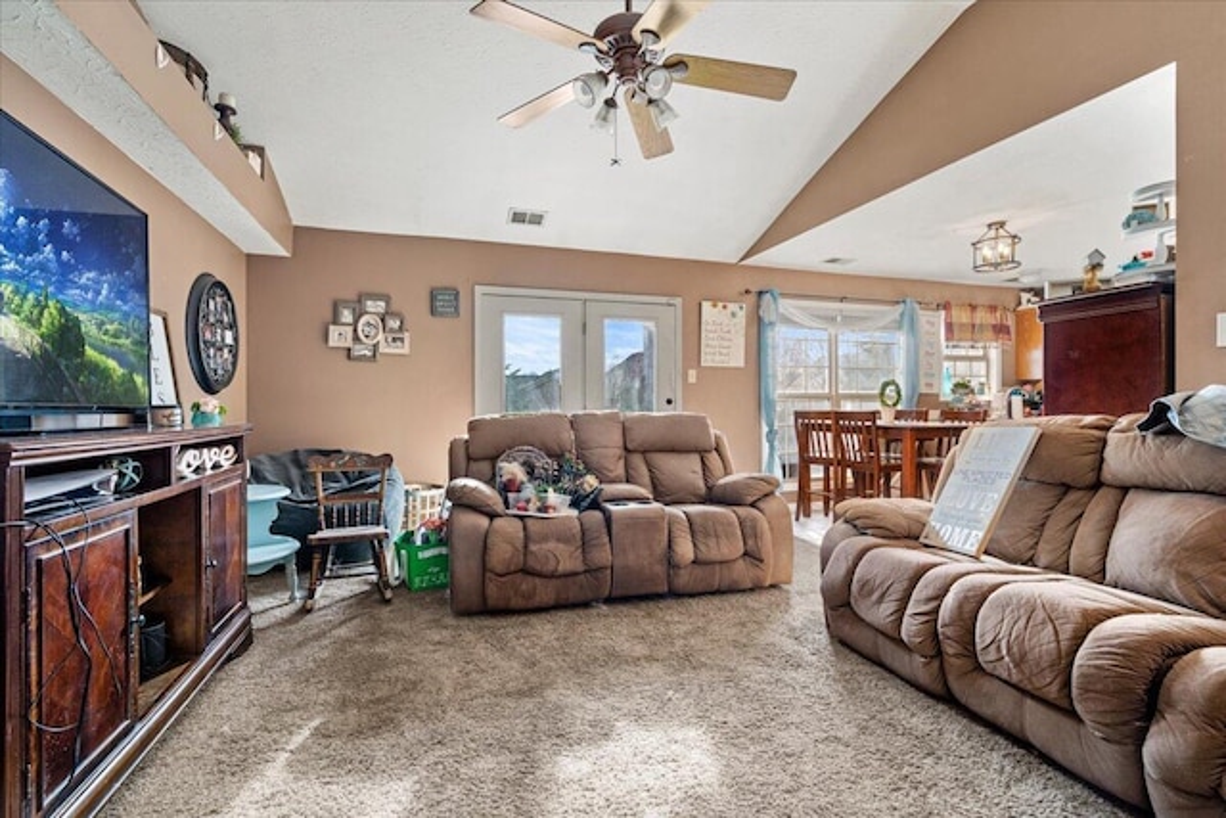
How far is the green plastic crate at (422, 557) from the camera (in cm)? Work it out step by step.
Edge pixels: (422, 531), (422, 590)
Real size ≈ 32.5 cm
Apparent size = 590 - 531 = 59 px
Focal length ≈ 630 px
Depth = focal length · real size / apparent size = 630 · 32.5 / 59 = 347.0 cm
